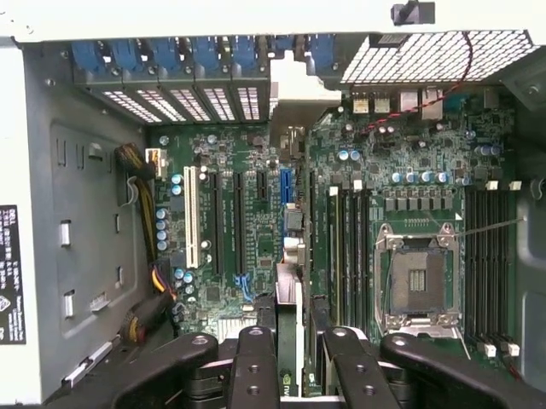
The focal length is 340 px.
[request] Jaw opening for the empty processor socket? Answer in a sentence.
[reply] The true width of the empty processor socket is 0.048 m.
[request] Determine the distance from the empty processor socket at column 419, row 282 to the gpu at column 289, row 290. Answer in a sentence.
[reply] Going straight from the empty processor socket to the gpu covers 0.208 m.
